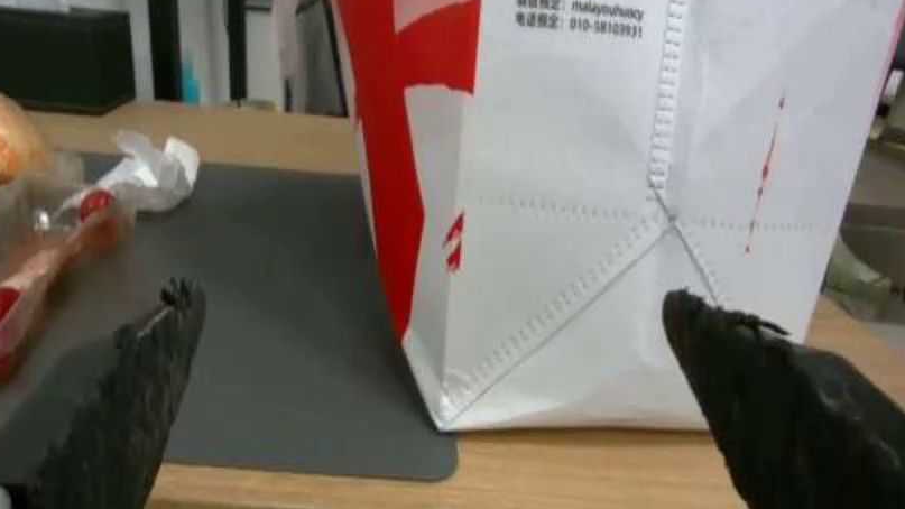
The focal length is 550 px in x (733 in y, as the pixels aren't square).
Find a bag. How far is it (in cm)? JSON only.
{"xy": [634, 159], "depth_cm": 26.5}
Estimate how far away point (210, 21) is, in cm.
138.1
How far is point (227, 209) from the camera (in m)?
0.499
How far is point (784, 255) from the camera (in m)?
0.287
